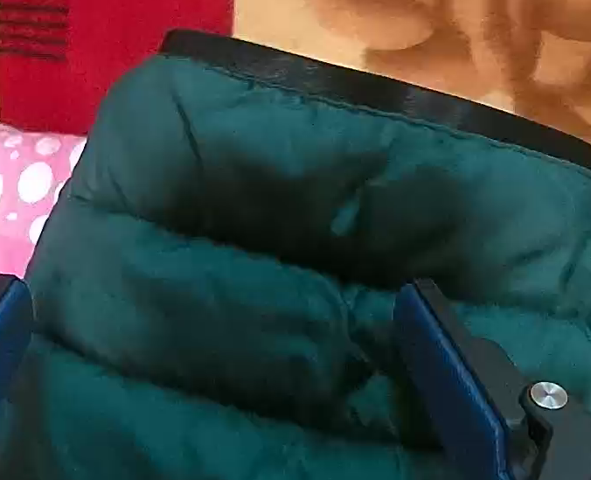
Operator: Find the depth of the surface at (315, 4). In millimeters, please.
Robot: 228 mm
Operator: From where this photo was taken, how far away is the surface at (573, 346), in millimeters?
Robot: 136 mm
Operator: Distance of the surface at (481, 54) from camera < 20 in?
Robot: yep
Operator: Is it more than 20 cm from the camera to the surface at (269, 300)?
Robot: nope
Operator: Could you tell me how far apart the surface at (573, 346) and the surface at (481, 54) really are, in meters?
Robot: 0.15 m
